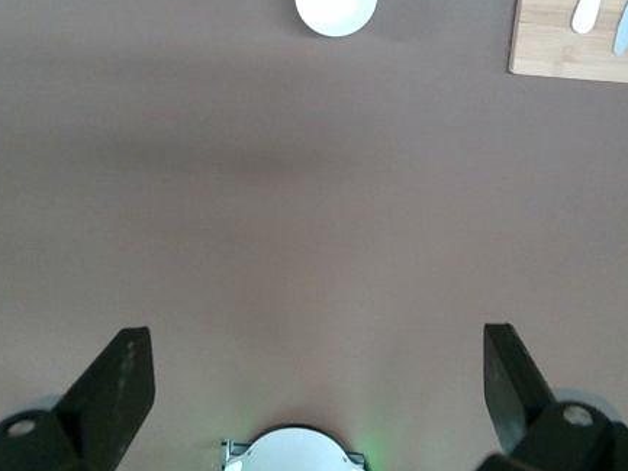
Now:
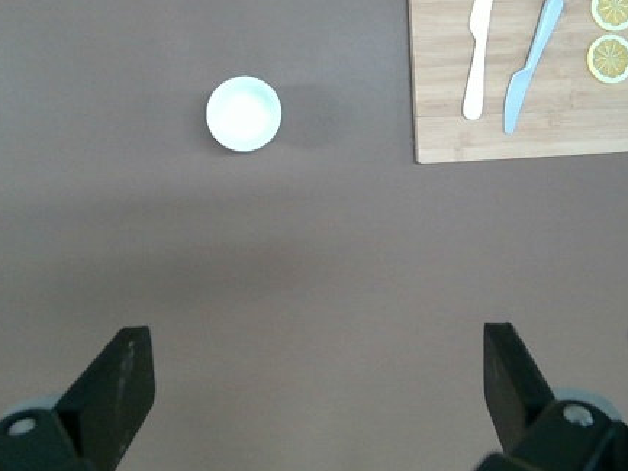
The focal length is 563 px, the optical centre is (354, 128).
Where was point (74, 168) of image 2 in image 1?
[146, 30]
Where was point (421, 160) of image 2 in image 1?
[515, 69]
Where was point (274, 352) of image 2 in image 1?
[331, 243]
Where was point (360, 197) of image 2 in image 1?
[442, 101]
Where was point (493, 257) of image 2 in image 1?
[572, 182]
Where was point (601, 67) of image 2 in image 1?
out of view
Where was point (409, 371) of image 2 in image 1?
[463, 281]
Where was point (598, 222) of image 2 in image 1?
out of view
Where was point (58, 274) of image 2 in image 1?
[124, 137]
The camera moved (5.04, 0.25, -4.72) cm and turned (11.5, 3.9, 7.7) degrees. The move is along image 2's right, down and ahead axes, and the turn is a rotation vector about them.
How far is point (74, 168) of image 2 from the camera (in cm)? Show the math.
Same point in image 1: (146, 30)
Lens distortion: small
Without the rotation = (146, 30) rotated by (-11.5, -3.9, -7.7) degrees = (100, 174)
Shift in x = 100 - 74 = 26 px
Pixels from centre = 100 - 354 = -254 px
Depth = (focal length * move right - pixels from centre * move ahead) / shift = (563 * 5.04 - (-254) * (-4.72)) / 26 = (2837.52 - 1198.88) / 26 = 1638.64 / 26 = 63.0 cm
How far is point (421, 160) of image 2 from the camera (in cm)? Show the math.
Same point in image 1: (515, 69)
Lens distortion: small
Without the rotation = (515, 69) rotated by (-11.5, -3.9, -7.7) degrees = (472, 164)
Shift in x = 472 - 421 = 51 px
Pixels from centre = 472 - 354 = 118 px
Depth = (focal length * move right - pixels from centre * move ahead) / shift = (563 * 5.04 - 118 * (-4.72)) / 51 = (2837.52 - (-556.96)) / 51 = 3394.48 / 51 = 66.6 cm
